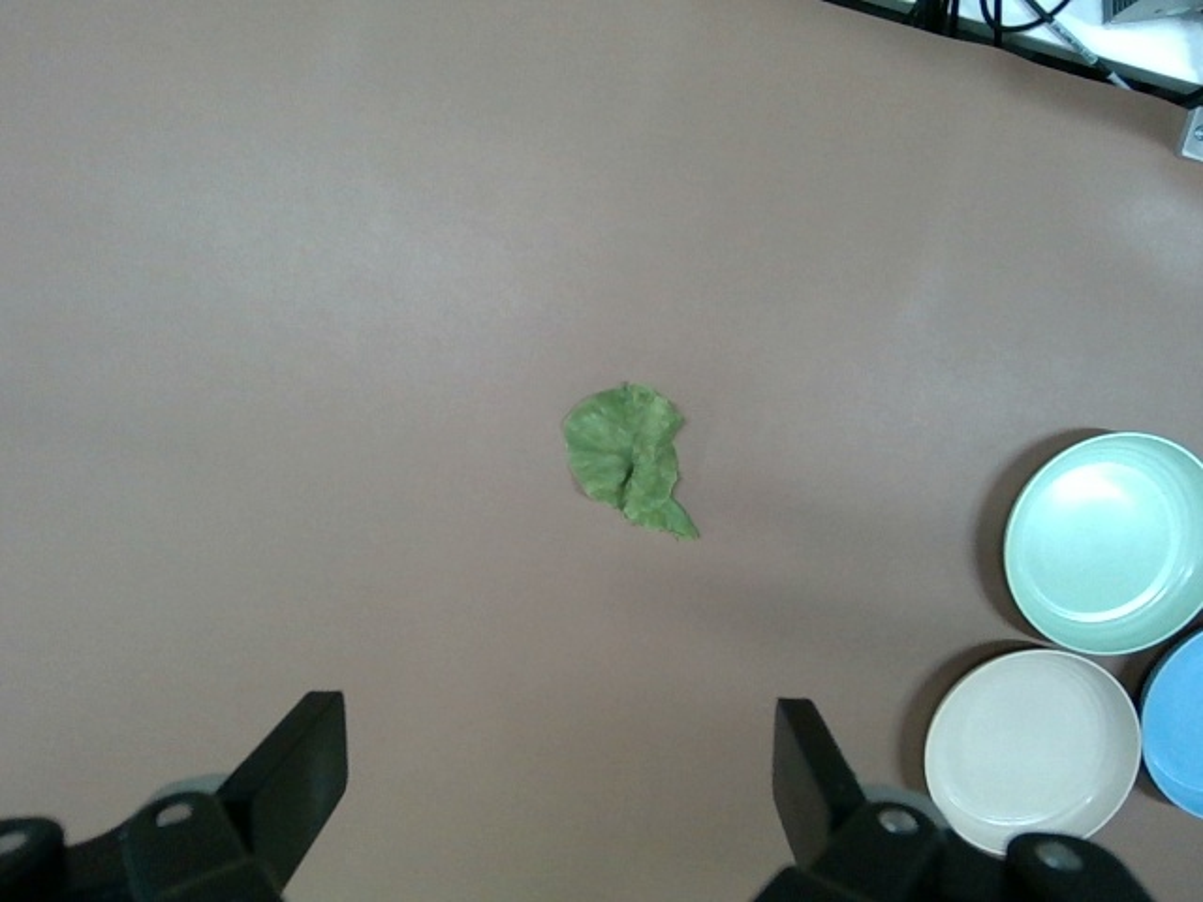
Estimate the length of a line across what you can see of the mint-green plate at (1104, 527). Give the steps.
Physical span ≈ 19.4 cm
Opposite edges: (1103, 436), (1103, 653)
Span in pixels = 653 - 436 = 217 px
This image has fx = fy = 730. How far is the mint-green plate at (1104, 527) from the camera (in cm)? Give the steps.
Distance from the camera = focal length · physical span / span in pixels = 730 · 19.4 / 217 = 65.3 cm
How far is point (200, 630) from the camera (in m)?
0.638
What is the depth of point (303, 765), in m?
0.130
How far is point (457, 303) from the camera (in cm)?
61.4
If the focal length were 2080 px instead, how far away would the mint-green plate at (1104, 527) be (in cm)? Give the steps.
Distance from the camera = focal length · physical span / span in pixels = 2080 · 19.4 / 217 = 186.0 cm
